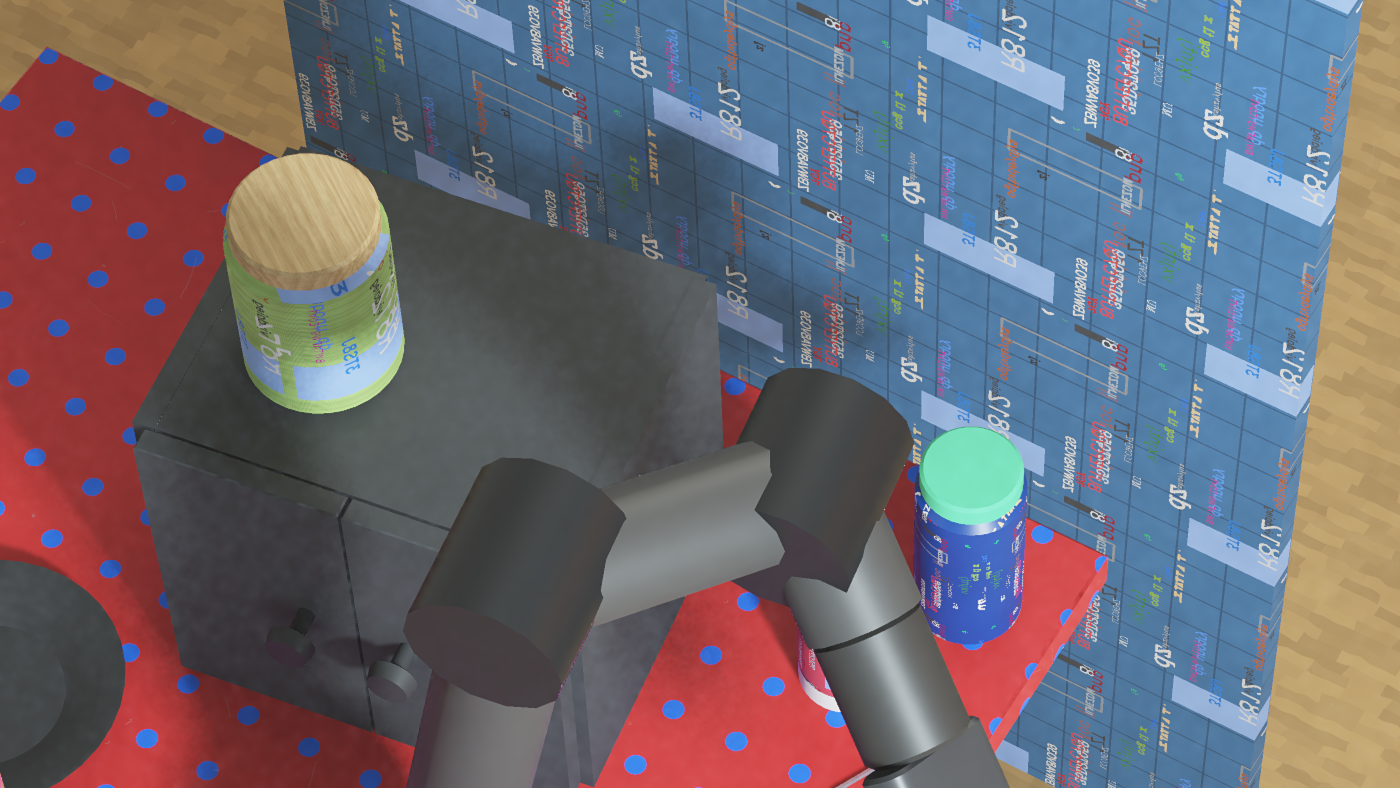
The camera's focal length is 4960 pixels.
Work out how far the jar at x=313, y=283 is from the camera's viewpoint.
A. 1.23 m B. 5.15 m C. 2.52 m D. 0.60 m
C.
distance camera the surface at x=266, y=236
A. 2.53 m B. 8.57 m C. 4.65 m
A.
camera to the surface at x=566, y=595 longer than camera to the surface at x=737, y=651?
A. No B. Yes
A.
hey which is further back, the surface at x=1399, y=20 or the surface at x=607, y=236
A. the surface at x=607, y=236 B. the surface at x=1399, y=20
B.
